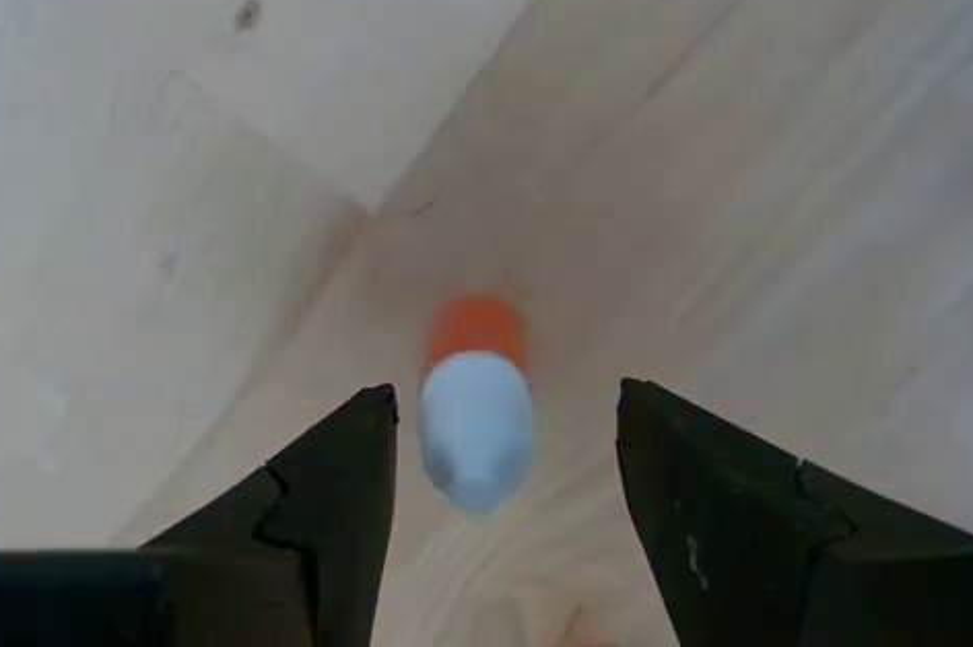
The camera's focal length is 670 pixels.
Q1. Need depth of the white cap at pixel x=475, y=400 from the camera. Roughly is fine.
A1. 0.11 meters

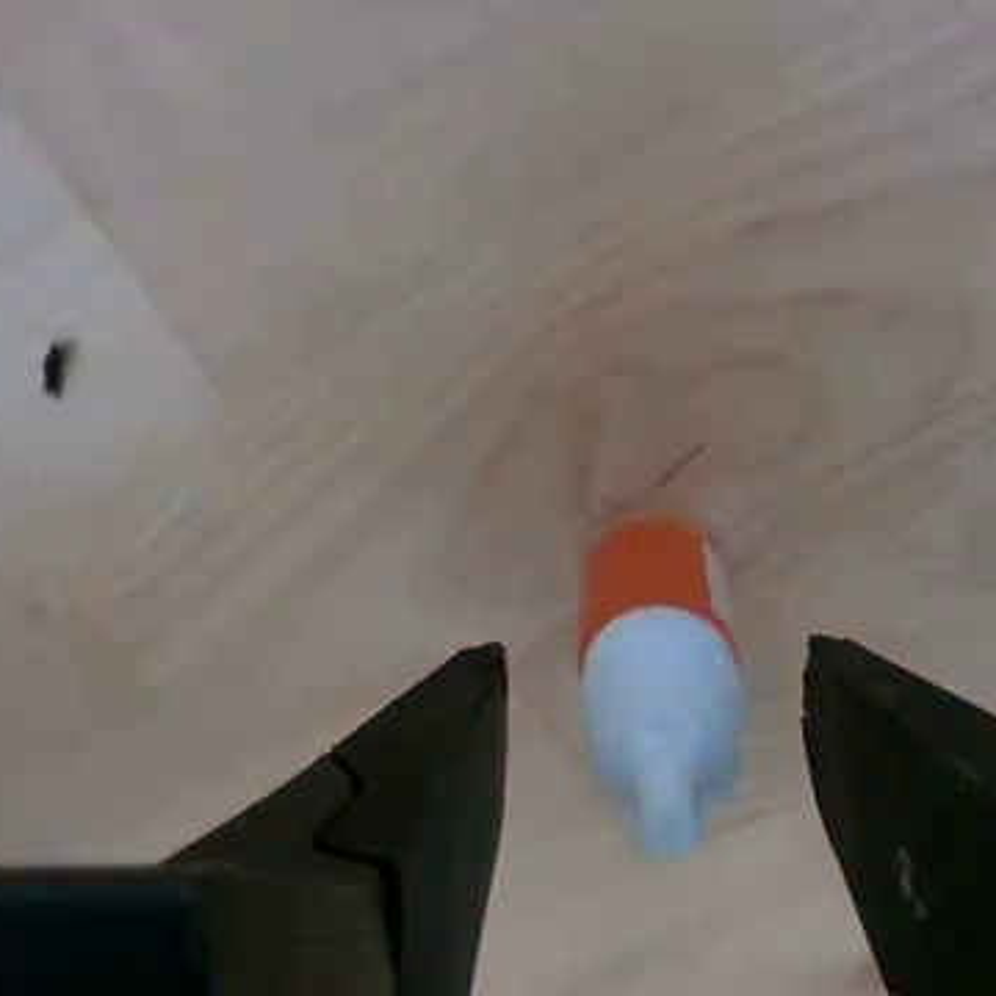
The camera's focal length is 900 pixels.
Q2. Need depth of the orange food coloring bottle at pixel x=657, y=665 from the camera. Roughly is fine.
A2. 0.10 meters

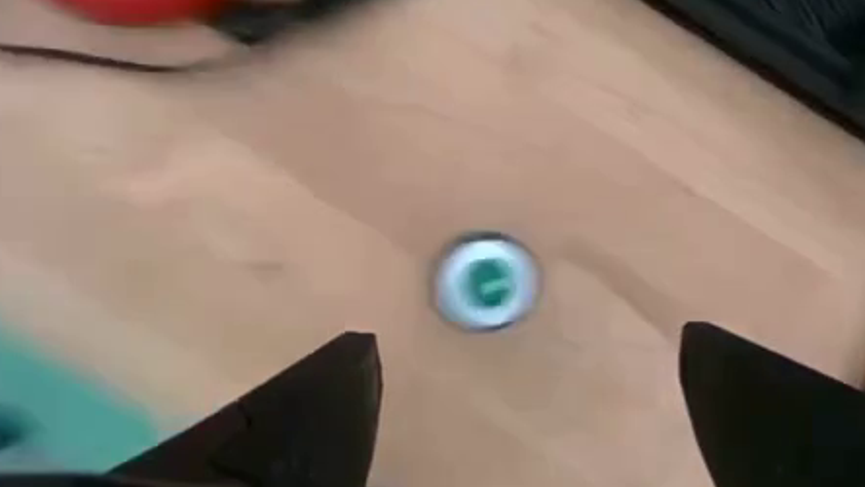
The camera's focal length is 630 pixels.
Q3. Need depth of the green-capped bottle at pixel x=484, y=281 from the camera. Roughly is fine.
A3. 0.28 meters

